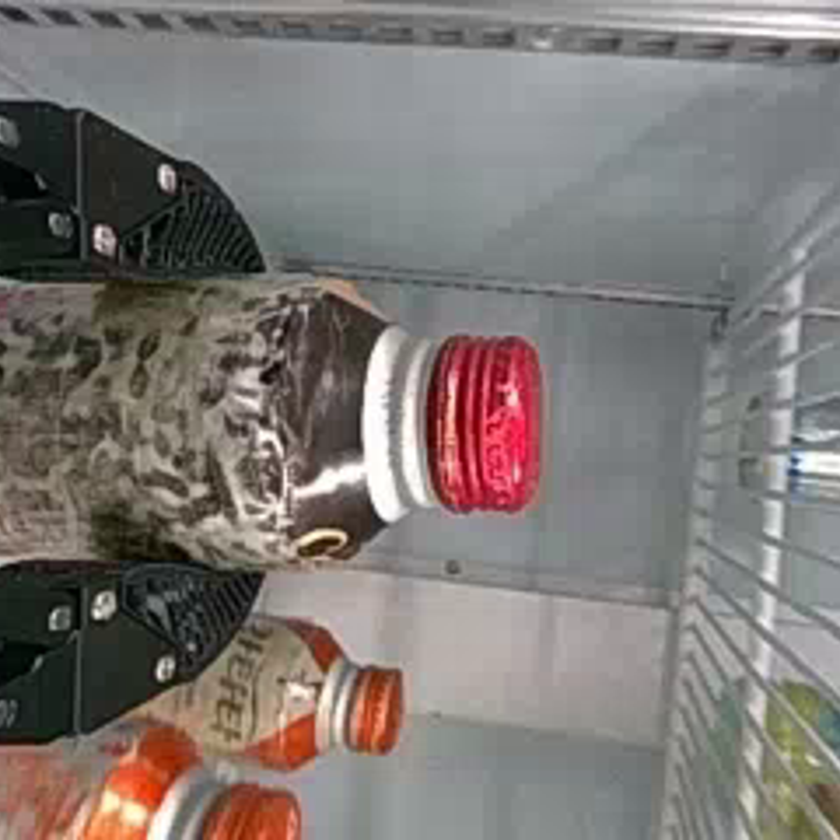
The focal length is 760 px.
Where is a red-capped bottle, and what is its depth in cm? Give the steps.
Location: (281, 705)
Opposite edges: (258, 759), (298, 622)
Size in the image = sqrt((298 - 258)^2 + (759 - 622)^2) = 143 px
Real size ≈ 5.9 cm
Distance from the camera = focal length * real size / size in the image = 760 * 5.9 / 143 = 31.4 cm
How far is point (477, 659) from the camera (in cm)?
48.1
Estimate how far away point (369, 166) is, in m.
0.31
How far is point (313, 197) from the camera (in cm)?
35.5
